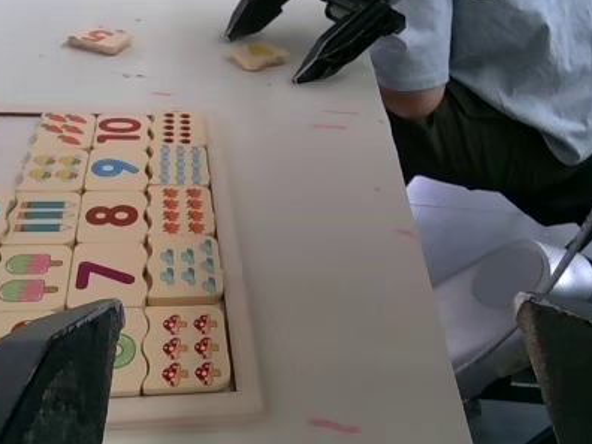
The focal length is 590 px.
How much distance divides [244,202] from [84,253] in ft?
0.262

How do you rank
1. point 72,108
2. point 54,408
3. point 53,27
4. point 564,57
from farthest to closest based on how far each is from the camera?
1. point 564,57
2. point 53,27
3. point 72,108
4. point 54,408

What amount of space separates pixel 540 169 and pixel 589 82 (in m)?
0.131

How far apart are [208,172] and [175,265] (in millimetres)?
70

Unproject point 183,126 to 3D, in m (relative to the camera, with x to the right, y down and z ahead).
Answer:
(-0.060, -0.050, 0.312)

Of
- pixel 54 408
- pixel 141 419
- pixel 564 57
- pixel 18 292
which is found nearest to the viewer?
pixel 54 408

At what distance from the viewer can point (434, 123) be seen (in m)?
0.882

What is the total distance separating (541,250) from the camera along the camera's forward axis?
1.461 ft

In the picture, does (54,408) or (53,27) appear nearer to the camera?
(54,408)

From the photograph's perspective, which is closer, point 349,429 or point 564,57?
point 349,429

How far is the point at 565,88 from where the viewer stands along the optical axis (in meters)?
0.826

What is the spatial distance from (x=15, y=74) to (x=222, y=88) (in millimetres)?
122

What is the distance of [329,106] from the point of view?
0.365m

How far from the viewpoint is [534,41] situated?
0.799 metres

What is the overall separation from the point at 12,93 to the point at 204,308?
0.198 metres

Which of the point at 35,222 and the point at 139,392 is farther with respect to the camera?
the point at 35,222

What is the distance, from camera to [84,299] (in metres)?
0.203

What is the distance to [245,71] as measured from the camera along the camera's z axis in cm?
39.2

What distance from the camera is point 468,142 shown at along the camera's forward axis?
2.883 ft

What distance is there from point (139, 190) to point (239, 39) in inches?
8.27

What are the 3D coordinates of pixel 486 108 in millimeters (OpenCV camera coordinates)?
(271, -161, 866)

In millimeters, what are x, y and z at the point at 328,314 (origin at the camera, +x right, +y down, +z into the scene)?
(12, 35, 224)

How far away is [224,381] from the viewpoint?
0.186m
